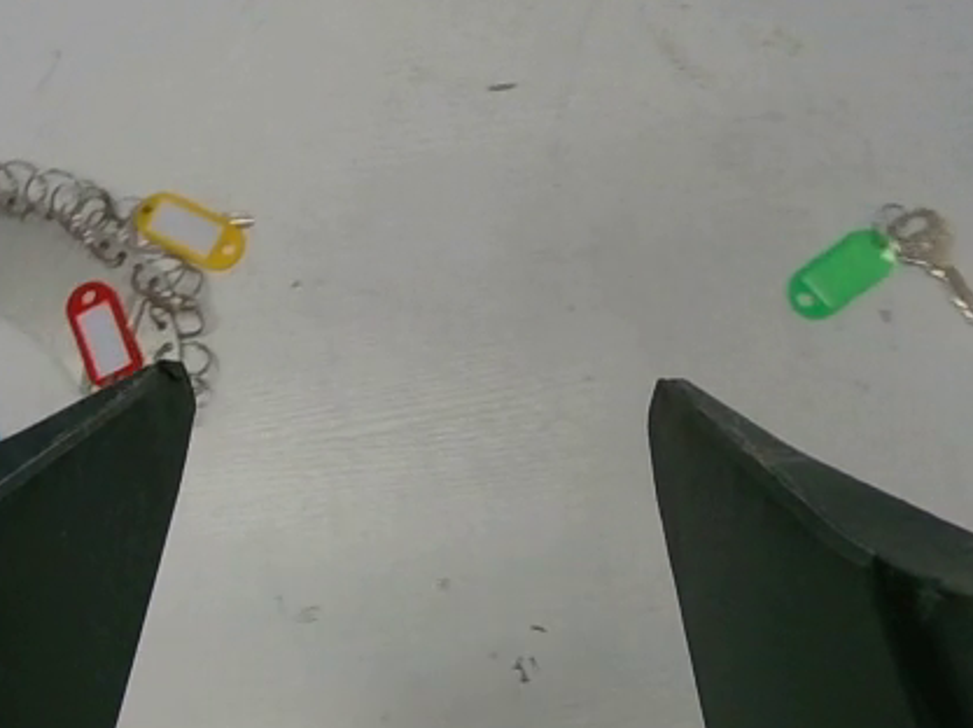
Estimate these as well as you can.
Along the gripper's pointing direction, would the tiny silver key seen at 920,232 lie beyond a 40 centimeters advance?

no

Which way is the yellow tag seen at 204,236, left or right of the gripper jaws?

Left, no doubt.

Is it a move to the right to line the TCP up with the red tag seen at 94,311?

no

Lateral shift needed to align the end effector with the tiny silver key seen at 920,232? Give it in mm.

It's 198 millimeters to the right.

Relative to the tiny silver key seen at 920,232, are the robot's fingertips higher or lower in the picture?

In the picture, the robot's fingertips appear lower than the tiny silver key seen at 920,232.

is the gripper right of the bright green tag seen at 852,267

no

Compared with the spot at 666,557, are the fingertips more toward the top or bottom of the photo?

The fingertips are closer to the top edge than the spot at 666,557.

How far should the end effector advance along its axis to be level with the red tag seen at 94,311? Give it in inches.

Around 5.9 inches to go.

